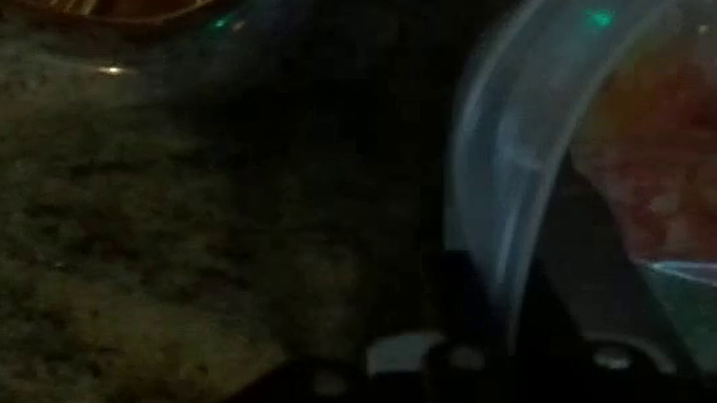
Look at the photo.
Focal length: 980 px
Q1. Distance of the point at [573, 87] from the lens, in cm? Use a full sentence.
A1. The point at [573, 87] is at a depth of 15.9 cm.

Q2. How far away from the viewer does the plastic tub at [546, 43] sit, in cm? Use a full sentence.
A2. The estimated depth of the plastic tub at [546, 43] from the camera is 16.1 cm.

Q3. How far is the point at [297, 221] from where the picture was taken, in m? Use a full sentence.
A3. The point at [297, 221] appears at a camera distance of 0.254 m.

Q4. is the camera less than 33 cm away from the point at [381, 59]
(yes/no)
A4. yes

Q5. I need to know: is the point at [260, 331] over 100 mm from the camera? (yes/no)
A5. yes

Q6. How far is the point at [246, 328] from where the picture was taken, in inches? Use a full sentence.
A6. Looking through the camera, the point at [246, 328] is about 10.4 in away.

